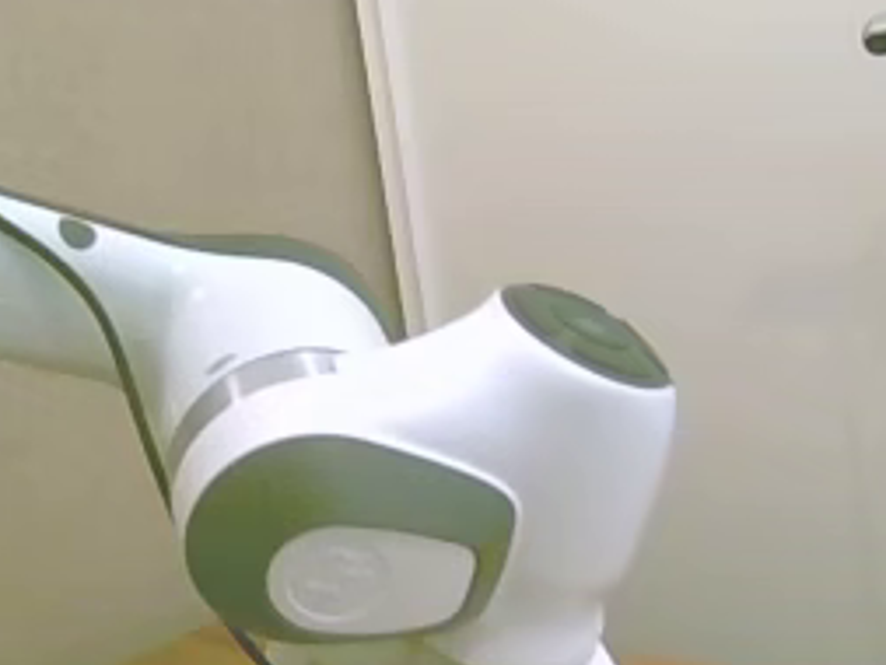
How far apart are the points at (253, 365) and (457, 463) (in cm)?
8.1
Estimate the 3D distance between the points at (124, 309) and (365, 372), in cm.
11.1
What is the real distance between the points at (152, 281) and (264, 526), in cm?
13.0
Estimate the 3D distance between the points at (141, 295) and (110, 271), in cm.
1.6
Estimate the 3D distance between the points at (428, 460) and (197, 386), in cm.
9.5
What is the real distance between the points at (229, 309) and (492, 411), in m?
0.117
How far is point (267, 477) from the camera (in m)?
0.443
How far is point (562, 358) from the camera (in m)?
0.470
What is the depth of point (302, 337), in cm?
49.3
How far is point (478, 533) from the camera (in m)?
0.464
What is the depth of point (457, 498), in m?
0.461
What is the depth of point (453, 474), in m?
0.463
